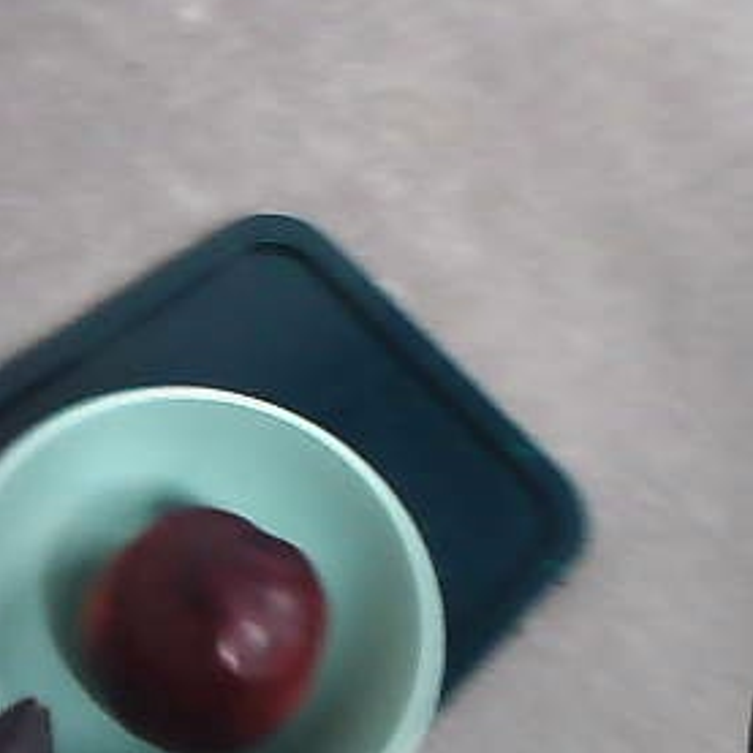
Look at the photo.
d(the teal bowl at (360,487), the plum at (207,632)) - 2.4 in.
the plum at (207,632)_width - 2.5 in.
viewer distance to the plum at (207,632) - 11.9 in.
